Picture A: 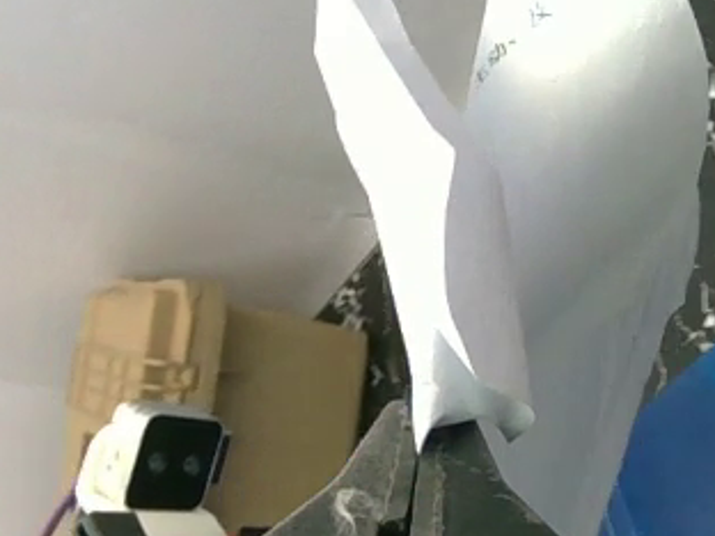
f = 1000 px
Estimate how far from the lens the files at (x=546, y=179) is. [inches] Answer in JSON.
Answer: {"estimate_in": 5.7}
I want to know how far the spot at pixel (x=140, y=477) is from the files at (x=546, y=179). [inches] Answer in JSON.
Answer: {"estimate_in": 12.2}
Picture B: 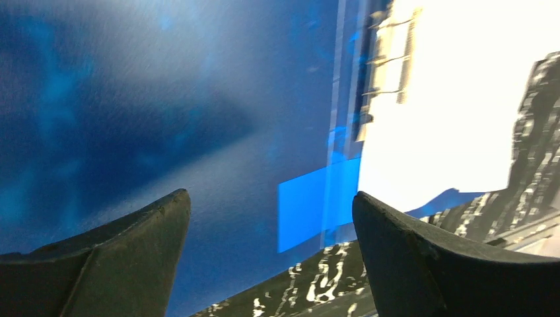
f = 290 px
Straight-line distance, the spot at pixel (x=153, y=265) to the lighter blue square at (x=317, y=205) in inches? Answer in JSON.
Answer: {"estimate_in": 6.9}
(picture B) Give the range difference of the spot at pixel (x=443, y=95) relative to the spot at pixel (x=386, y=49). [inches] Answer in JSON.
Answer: {"estimate_in": 2.0}
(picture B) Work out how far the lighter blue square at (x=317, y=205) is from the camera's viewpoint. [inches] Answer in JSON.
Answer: {"estimate_in": 10.2}
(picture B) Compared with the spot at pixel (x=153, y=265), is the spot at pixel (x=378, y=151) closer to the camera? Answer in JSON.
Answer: {"estimate": false}
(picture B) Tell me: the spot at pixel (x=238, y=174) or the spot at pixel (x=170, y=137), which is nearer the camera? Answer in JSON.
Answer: {"estimate": "spot at pixel (x=170, y=137)"}
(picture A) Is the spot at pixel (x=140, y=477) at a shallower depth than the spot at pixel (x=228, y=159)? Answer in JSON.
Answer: {"estimate": true}
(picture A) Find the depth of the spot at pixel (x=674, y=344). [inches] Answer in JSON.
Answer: {"estimate_in": 22.7}
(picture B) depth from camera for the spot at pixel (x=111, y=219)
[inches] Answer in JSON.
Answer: {"estimate_in": 7.2}
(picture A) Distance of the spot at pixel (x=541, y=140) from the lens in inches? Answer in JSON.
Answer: {"estimate_in": 5.7}
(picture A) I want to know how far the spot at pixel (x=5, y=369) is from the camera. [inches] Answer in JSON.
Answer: {"estimate_in": 42.7}
